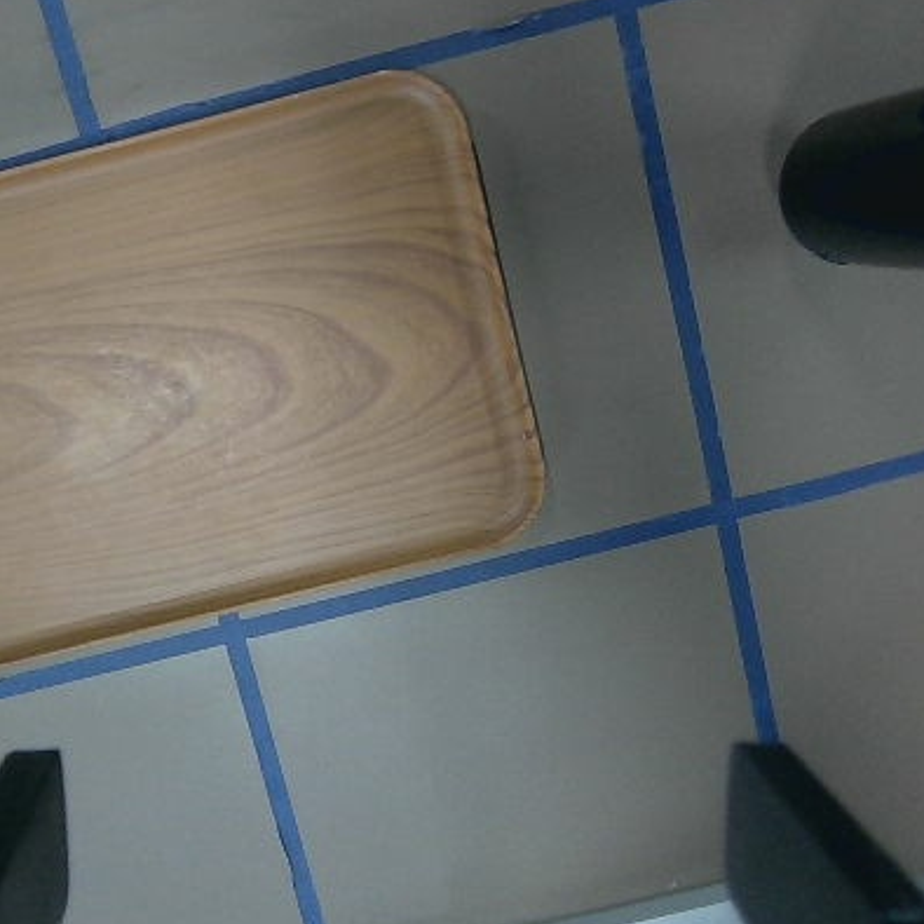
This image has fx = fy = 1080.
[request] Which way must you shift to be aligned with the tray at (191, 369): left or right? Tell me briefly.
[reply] Left, I think.
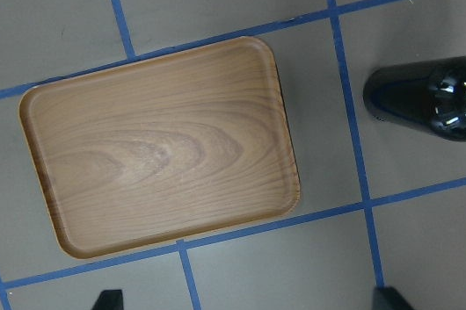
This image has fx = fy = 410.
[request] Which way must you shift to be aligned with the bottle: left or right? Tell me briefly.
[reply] Right, I think.
